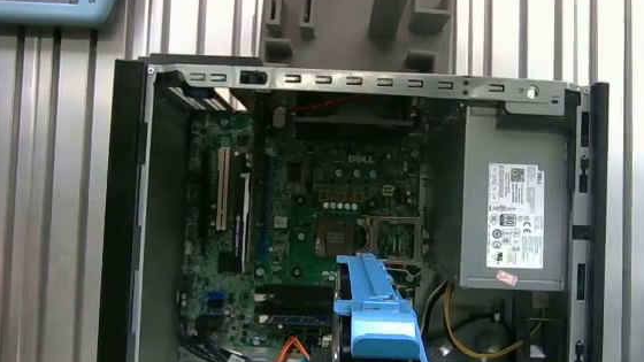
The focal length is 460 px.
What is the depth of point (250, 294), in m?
0.473
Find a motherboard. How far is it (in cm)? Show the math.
Location: (283, 202)
Opposite edges: (186, 226), (428, 240)
Size in the image = √((428 - 186)² + (240 - 226)²) = 242 px
Real size ≈ 25.1 cm
Depth = focal length · real size / size in the image = 460 · 25.1 / 242 = 47.7 cm
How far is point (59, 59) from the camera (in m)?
0.502
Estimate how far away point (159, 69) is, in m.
0.331
